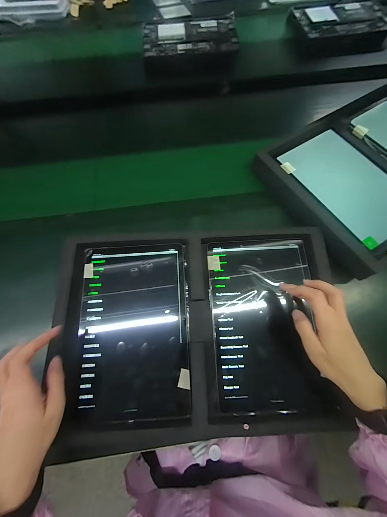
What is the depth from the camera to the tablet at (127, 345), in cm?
32.4
